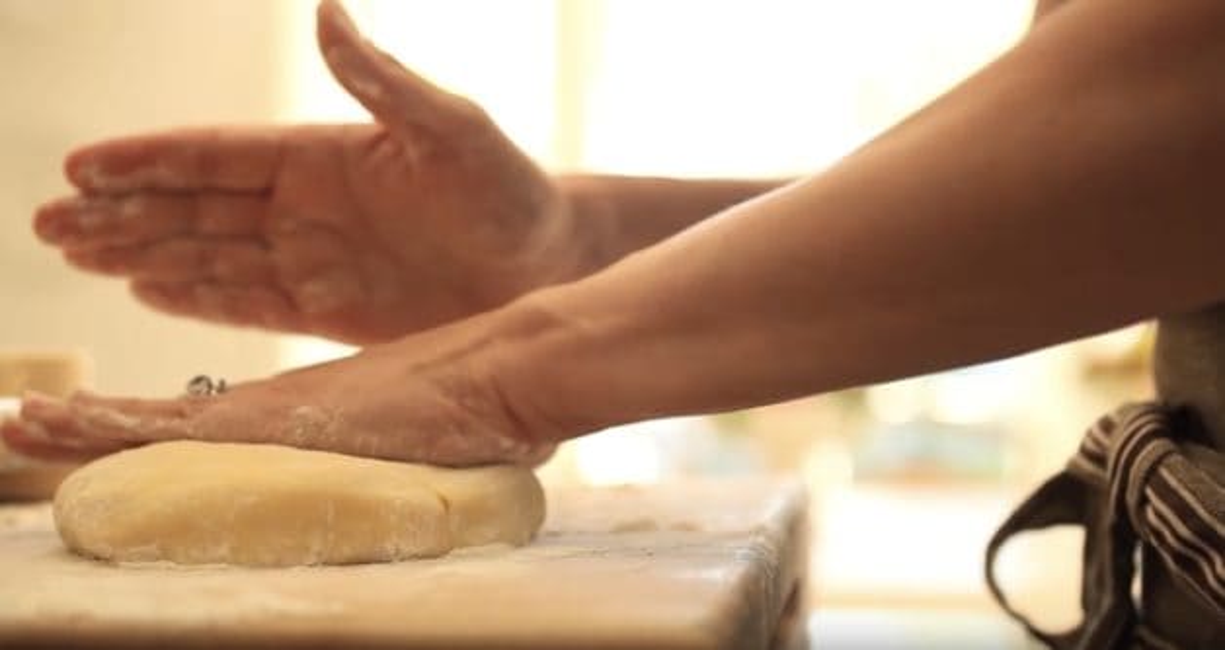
What's the difference between how far the spot at (221, 282) is and how far the ball of dough near (285, 508) is from the camera?
(A) 0.055 m
(B) 0.210 m
(C) 0.107 m
(D) 0.411 m
B
I'd like the distance from the camera to the spot at (1130, 246).
(A) 0.296 m
(B) 0.601 m
B
which of the spot at (492, 207) and the spot at (207, 533) does the camera see from farther away
(A) the spot at (207, 533)
(B) the spot at (492, 207)
B
The spot at (207, 533) to the ball of dough near (285, 508), how far?
0.025 m
